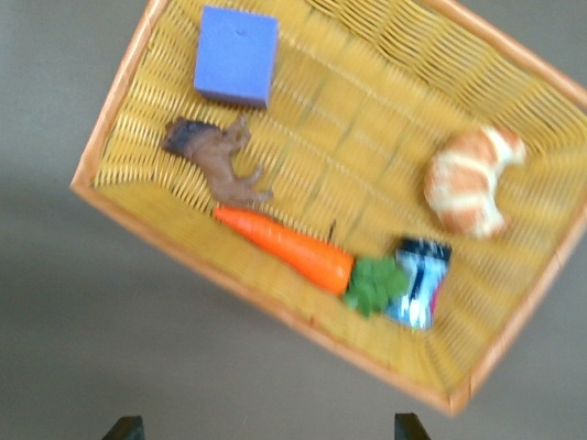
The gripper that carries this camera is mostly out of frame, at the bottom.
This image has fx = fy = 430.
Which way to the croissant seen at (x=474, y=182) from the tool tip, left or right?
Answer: right
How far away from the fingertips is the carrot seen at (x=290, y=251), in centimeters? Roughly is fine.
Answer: approx. 24cm
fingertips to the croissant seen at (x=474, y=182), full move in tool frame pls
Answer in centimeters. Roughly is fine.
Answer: right: 16cm / up: 11cm / forward: 21cm
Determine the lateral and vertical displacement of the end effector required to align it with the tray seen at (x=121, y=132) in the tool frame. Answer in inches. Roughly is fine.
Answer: left: 5in / up: 6in
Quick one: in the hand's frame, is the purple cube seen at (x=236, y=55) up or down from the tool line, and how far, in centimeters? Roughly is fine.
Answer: up: 20cm
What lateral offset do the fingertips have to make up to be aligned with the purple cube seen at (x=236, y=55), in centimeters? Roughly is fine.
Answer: left: 4cm
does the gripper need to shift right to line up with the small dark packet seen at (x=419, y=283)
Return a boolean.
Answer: true
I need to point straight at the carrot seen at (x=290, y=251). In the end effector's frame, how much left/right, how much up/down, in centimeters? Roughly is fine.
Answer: right: 1cm / up: 5cm
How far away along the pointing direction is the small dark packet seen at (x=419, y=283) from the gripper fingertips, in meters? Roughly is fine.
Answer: approx. 0.21m
